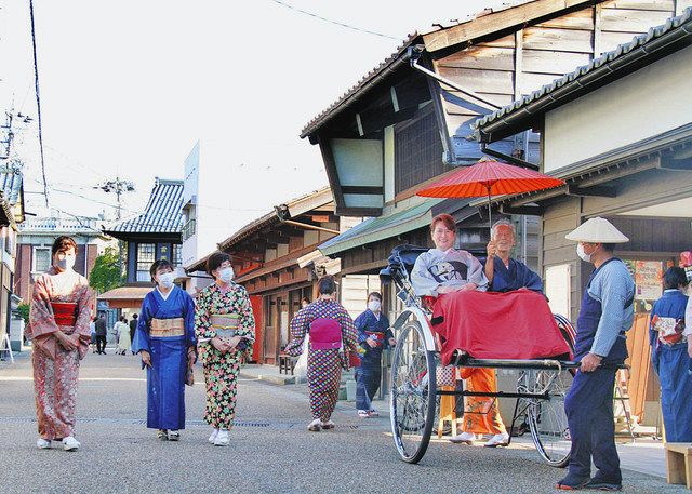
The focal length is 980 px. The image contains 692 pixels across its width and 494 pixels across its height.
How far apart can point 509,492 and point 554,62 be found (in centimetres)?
1039

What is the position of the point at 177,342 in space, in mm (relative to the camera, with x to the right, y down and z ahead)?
(-1707, 966, 9984)

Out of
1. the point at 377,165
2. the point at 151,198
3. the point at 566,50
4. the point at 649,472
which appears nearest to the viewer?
the point at 649,472

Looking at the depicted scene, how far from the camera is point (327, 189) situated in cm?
2383

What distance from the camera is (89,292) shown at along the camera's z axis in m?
9.44

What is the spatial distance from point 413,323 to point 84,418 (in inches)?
236

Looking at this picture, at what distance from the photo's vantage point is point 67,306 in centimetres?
927

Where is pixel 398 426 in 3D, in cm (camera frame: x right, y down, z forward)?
(45, 155, 848)

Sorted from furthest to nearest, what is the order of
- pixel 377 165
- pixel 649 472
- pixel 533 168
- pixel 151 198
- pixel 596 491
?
pixel 151 198, pixel 377 165, pixel 533 168, pixel 649 472, pixel 596 491

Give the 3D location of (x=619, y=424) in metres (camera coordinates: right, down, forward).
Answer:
(3.13, 2.03, 11.28)

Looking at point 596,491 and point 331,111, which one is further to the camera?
point 331,111

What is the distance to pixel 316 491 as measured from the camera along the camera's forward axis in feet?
21.5

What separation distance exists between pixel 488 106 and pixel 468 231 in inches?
76.4

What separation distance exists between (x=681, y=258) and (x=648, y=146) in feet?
6.78

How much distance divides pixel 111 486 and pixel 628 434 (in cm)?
664

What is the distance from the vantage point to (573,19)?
52.2 ft

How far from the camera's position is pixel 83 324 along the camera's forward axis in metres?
9.30

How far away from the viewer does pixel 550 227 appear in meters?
12.3

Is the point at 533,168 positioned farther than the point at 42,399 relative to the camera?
Yes

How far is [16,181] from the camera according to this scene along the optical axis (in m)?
38.8

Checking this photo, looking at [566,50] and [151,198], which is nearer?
[566,50]

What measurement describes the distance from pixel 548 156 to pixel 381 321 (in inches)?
153

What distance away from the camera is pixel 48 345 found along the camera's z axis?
9031 millimetres
